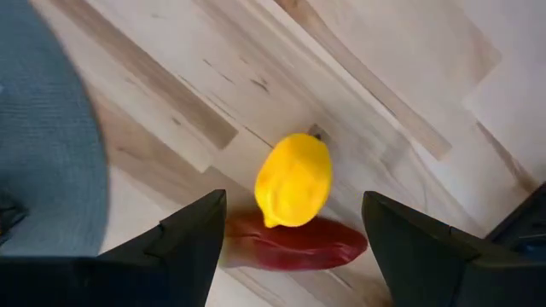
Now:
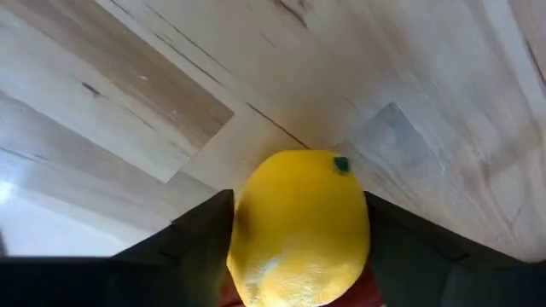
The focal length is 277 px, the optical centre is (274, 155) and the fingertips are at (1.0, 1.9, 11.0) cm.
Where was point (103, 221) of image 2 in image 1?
[165, 199]
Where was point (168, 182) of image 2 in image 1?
[203, 172]
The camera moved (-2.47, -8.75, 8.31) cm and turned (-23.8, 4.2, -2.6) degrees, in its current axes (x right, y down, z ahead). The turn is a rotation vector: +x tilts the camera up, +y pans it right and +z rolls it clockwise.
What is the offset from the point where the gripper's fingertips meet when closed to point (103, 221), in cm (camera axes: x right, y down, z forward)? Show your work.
In image 1: (165, 199)
Lens distortion: small
Without the rotation = (165, 199) rotated by (23.8, -4.2, 2.6) degrees = (138, 76)
Shift in y = 76 - 221 = -145 px
Pixels from centre = 76 - 155 = -79 px
Depth = (focal length * move down - pixels from centre * move ahead) / shift = (277 * (-8.75) - (-79) * 8.31) / (-145) = (-2423.75 - (-656.49)) / (-145) = -1767.26 / (-145) = 12.2 cm
Right of the camera = (x - centre x) * depth / focal length = (103 - 274) * 12.2 / 277 = -7.5 cm
Down from the camera = (y - centre y) * depth / focal length = (221 - 155) * 12.2 / 277 = 2.9 cm
Offset = (right, down, depth) - fingertips = (-7.5, 2.9, 12.2) - (1.0, 1.9, 11.0) = (-8.5, 1.0, 1.2) cm
Would the fingertips close on that exact spot? no
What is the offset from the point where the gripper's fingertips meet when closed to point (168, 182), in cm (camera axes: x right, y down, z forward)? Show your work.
In image 1: (203, 172)
Lens distortion: small
Without the rotation = (203, 172) rotated by (23.8, -4.2, 2.6) degrees = (177, 47)
Shift in y = 47 - 182 = -135 px
Pixels from centre = 47 - 155 = -108 px
Depth = (focal length * move down - pixels from centre * move ahead) / shift = (277 * (-8.75) - (-108) * 8.31) / (-135) = (-2423.75 - (-897.48)) / (-135) = -1526.27 / (-135) = 11.3 cm
Right of the camera = (x - centre x) * depth / focal length = (168 - 274) * 11.3 / 277 = -4.3 cm
Down from the camera = (y - centre y) * depth / focal length = (182 - 155) * 11.3 / 277 = 1.1 cm
Offset = (right, down, depth) - fingertips = (-4.3, 1.1, 11.3) - (1.0, 1.9, 11.0) = (-5.3, -0.8, 0.3) cm
Would the fingertips close on that exact spot? no
